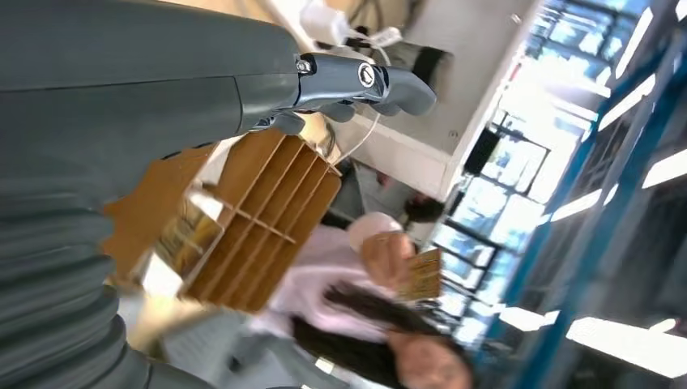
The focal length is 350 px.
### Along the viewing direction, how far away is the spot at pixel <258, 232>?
Roughly 16.3 in.

